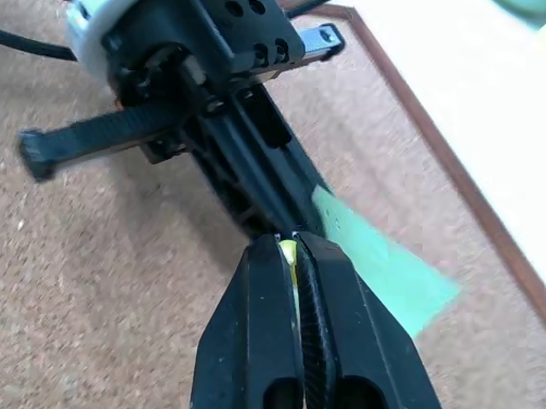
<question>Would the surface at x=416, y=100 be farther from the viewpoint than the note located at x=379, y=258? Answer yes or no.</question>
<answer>yes</answer>
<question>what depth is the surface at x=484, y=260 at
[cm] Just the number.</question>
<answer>24.4</answer>
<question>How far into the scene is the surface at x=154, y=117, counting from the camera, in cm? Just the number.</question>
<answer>12.8</answer>
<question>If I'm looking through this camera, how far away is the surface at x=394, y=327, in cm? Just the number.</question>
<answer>7.0</answer>
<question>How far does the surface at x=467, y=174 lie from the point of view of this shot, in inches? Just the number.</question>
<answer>11.2</answer>
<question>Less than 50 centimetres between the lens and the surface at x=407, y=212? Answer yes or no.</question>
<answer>yes</answer>
